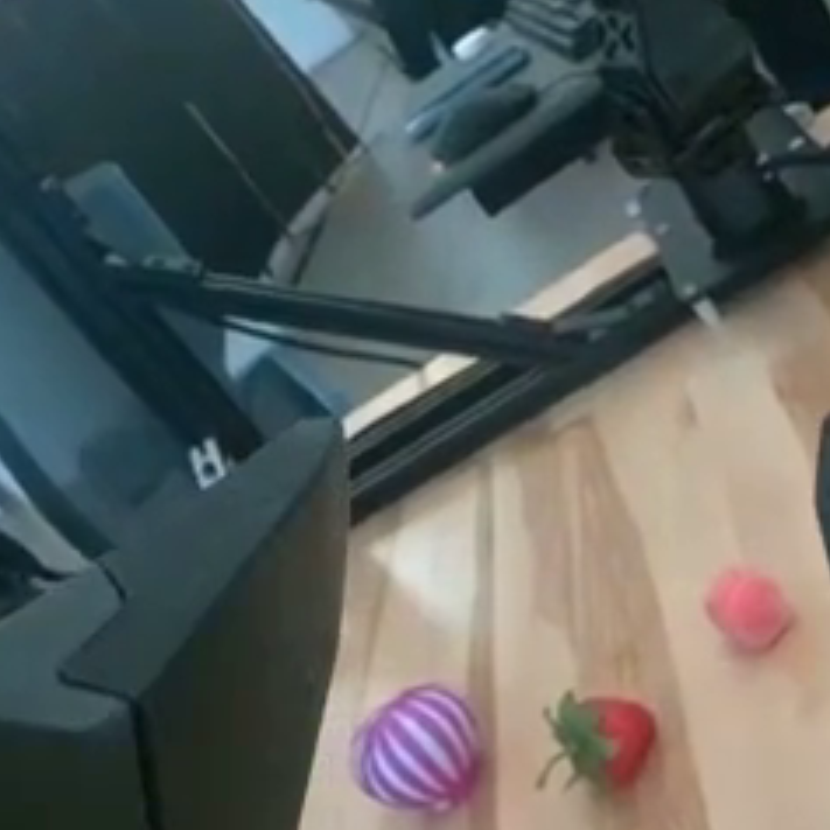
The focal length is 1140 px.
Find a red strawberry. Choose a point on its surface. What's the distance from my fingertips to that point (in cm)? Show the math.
Where the fingertips would meet: pixel (586, 456), depth ≈ 10.9 cm
Red strawberry: pixel (600, 726), depth ≈ 43.5 cm
Ahead = object depth − fingertip depth = 43.5 − 10.9 = 32.6 cm
Right of the fingertips ≈ 3.7 cm
Down from the fingertips ≈ 15.9 cm
Distance = √(ahead² + right² + down²) = √(32.6² + 3.7² + 15.9²) = 36.5 cm
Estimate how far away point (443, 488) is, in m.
0.730
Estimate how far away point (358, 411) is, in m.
0.882
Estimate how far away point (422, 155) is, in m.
1.169
